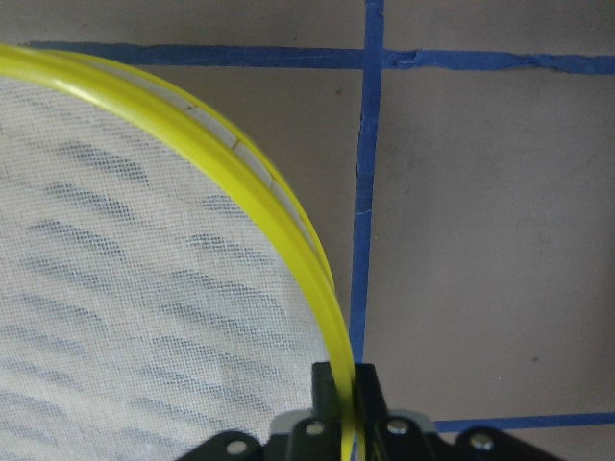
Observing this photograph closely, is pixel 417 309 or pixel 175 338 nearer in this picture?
pixel 175 338

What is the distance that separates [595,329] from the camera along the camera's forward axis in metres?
0.30

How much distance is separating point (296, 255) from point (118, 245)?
7.3 centimetres

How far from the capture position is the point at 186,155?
0.11m

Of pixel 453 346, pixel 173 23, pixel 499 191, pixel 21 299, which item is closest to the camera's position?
pixel 21 299

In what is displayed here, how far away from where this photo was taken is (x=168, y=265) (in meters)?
0.16

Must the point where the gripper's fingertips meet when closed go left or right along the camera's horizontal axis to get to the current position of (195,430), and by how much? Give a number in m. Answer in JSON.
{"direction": "left", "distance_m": 0.057}

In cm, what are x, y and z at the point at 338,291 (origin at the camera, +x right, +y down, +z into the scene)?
(1.8, 3.8, 27.5)

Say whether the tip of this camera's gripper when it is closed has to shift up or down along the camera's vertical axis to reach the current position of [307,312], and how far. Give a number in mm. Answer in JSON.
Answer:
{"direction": "up", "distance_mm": 30}

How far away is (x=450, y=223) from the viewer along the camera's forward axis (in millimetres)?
268

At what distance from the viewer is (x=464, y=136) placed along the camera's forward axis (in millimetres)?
253

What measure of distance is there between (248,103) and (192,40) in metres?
0.04

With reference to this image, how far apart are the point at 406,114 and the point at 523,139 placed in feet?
0.23

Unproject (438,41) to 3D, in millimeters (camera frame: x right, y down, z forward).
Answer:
(69, -100, 237)

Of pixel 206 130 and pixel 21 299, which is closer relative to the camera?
pixel 206 130

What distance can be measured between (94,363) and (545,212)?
254 mm

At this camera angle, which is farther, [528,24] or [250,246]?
[528,24]

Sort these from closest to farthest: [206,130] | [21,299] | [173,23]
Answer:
[206,130], [21,299], [173,23]

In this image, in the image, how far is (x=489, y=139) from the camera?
0.26 m

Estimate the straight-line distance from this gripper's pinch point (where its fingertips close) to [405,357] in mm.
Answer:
145

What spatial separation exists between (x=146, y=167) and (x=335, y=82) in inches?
5.09

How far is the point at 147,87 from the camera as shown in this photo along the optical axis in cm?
11.8

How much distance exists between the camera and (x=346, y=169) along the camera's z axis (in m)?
0.25

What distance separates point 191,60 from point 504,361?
26.9 cm

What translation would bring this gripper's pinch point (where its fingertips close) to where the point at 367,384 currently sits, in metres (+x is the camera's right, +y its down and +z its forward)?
(0.006, -0.009, -0.020)

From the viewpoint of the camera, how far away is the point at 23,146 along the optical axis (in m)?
0.14

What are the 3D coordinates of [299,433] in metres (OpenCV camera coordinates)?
(-0.003, 0.051, 0.112)
